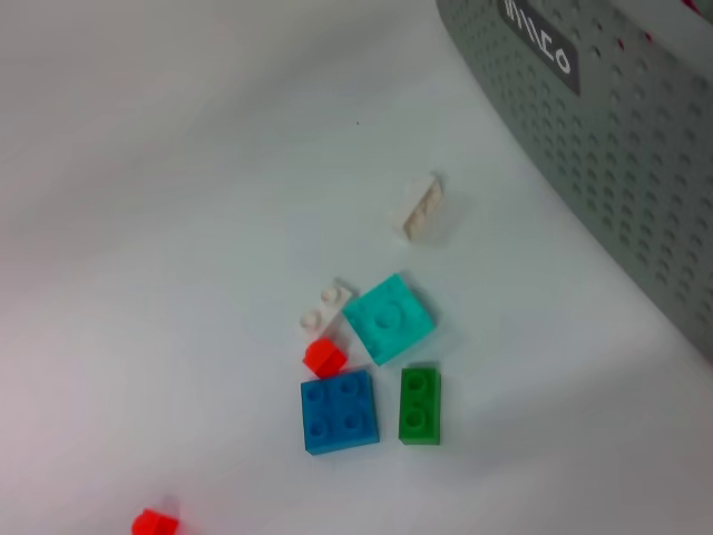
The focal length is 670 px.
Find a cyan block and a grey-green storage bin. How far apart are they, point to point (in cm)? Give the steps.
Cyan block: at (389, 318), depth ≈ 30.8 cm
Grey-green storage bin: at (624, 167), depth ≈ 22.6 cm
Difference in the image plane ≈ 9.4 cm
Depth difference = 30.8 − 22.6 = 8.2 cm
Distance = √(difference in the image plane² + depth difference²) = √(9.4² + 8.2²) = 12.5 cm
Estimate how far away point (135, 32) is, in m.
0.483
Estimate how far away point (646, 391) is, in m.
0.270
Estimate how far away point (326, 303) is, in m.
0.321
